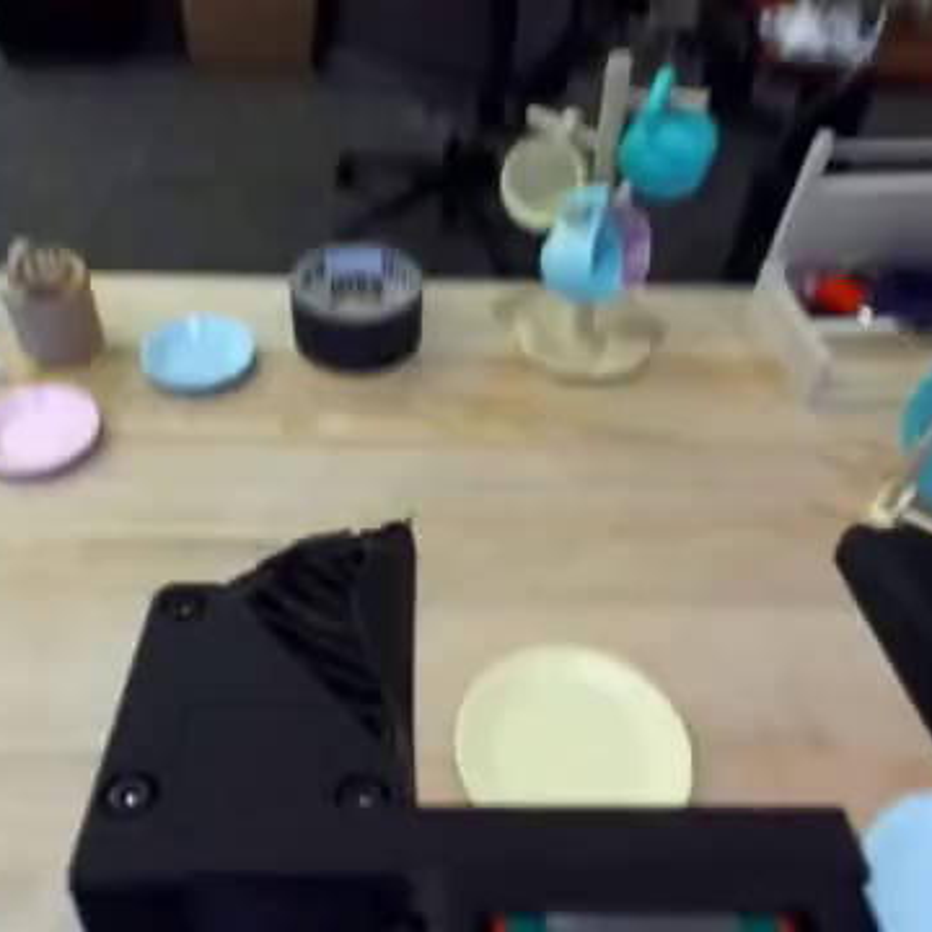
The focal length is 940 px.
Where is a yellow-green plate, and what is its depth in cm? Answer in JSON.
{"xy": [573, 726], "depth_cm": 47.4}
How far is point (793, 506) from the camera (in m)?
0.584
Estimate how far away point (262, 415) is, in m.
0.631
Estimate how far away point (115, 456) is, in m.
0.600
